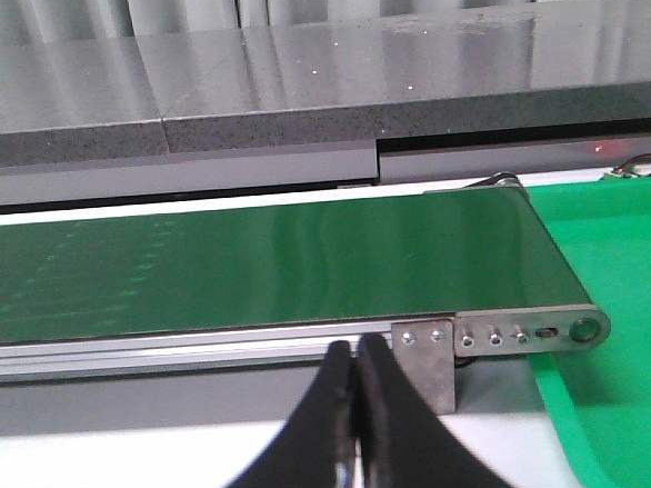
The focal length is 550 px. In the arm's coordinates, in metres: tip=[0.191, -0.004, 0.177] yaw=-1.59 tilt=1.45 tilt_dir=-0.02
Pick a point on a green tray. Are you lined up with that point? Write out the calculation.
Green tray: at (628, 402)
Spot straight below the gripper: below the image
Gap right in the image ≈ 0.143 m
Gap up in the image ≈ 0.146 m
Image right, in the arm's axes = (cos(yaw), sin(yaw)) = (cos(-1.59), sin(-1.59)) = (-0.019, -1.000)
Image up, in the arm's axes = (-sin(yaw), cos(yaw)) = (1.000, -0.019)
Move = gap right × image right + gap up × image up = 0.143 × (-0.019, -1.000) + 0.146 × (1.000, -0.019) = (0.143, -0.146) m
Goal = tip + move = (0.191, -0.004) + (0.143, -0.146) = (0.334, -0.150) m
Distance to move = √(0.143² + (-0.146)²) = 0.204 m
Lined up (within 0.02 m)? 0.204 ≥ 0.02, so no
